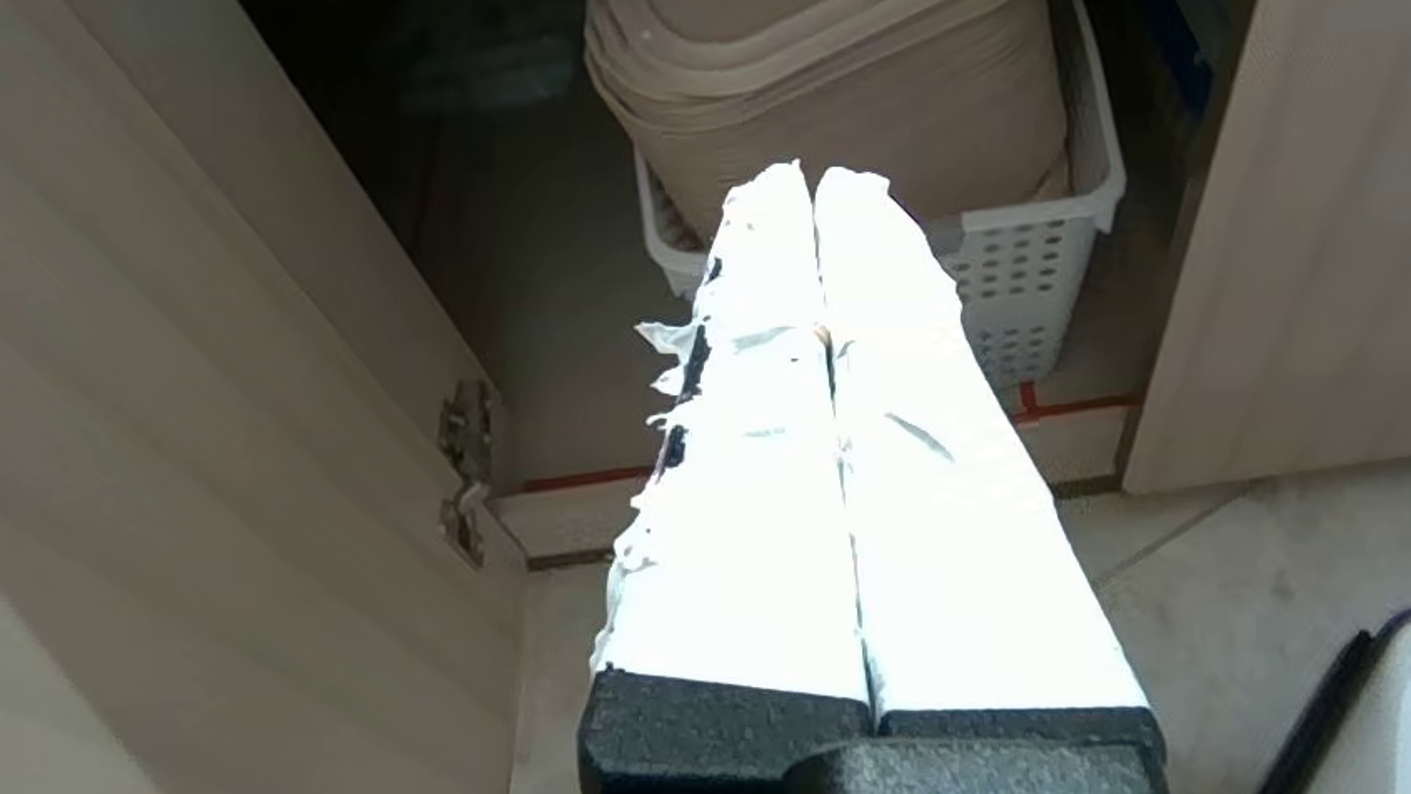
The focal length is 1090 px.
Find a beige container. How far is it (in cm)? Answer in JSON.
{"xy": [819, 24], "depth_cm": 50.6}
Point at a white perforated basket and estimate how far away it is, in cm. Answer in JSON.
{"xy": [1011, 249], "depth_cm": 60.1}
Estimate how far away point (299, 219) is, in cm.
51.8
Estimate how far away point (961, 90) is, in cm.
56.3
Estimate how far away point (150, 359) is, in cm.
40.0
